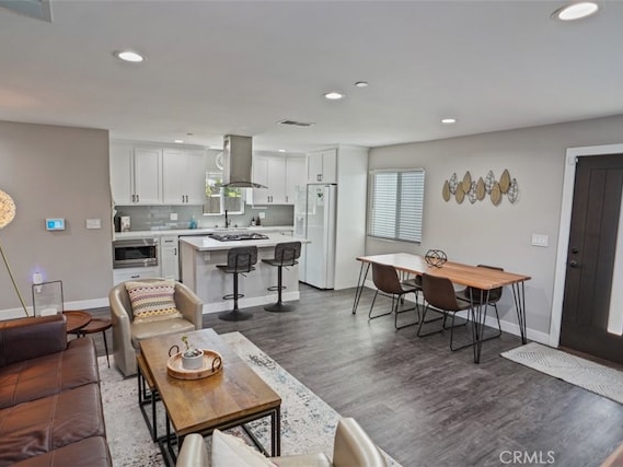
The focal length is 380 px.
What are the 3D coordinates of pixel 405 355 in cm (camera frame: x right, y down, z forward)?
(97, 127, 390)

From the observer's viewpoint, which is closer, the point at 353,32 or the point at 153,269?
the point at 353,32

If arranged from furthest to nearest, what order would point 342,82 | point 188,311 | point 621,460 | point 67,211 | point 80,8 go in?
point 67,211
point 188,311
point 342,82
point 80,8
point 621,460

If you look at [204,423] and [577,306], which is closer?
[204,423]

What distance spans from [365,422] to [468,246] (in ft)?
10.4

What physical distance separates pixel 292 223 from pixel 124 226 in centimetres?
354

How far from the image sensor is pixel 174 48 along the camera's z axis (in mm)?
2125

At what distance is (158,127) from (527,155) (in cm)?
451

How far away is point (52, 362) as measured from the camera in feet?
8.17

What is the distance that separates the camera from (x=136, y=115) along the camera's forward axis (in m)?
4.04

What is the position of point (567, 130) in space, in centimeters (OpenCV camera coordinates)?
(270, -109, 400)

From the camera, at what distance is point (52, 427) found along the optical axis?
181 cm

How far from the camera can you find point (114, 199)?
6221mm

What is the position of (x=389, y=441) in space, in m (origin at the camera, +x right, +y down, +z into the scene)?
(0.52, 1.40, 2.54)

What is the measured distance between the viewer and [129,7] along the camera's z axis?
5.44ft

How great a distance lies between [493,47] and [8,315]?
5862 mm

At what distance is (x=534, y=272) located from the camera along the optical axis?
4.35 meters

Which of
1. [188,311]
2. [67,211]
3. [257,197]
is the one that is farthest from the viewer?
[257,197]

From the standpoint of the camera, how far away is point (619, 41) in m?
1.95

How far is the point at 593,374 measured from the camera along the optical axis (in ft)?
11.6

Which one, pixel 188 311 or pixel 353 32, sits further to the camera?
pixel 188 311

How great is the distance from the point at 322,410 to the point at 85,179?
4273mm

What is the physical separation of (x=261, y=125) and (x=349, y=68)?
7.37 ft
